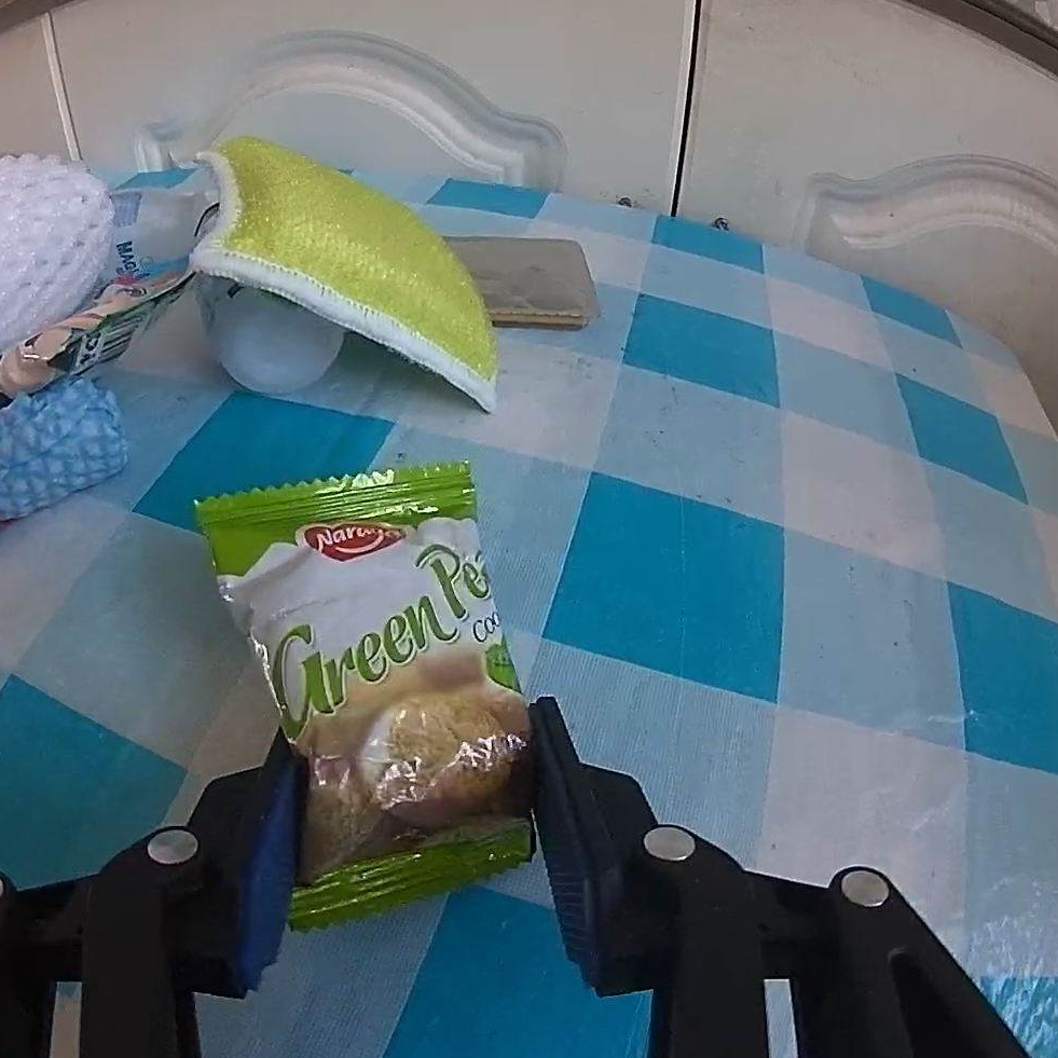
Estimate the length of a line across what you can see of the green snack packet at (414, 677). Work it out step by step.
Actual size ~ 4.1 cm
Edges: (278, 709), (509, 655)
Size in pixels = sqrt((509 - 278)**2 + (709 - 655)**2) = 237 px
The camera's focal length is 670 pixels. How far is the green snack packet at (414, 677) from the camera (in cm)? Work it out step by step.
Depth = focal length * actual size / size in pixels = 670 * 4.1 / 237 = 11.6 cm
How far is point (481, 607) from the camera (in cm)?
11.7
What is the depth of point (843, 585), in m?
0.152
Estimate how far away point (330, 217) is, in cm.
14.9
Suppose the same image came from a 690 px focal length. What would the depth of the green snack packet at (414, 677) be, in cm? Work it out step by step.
Depth = focal length * actual size / size in pixels = 690 * 4.1 / 237 = 11.9 cm
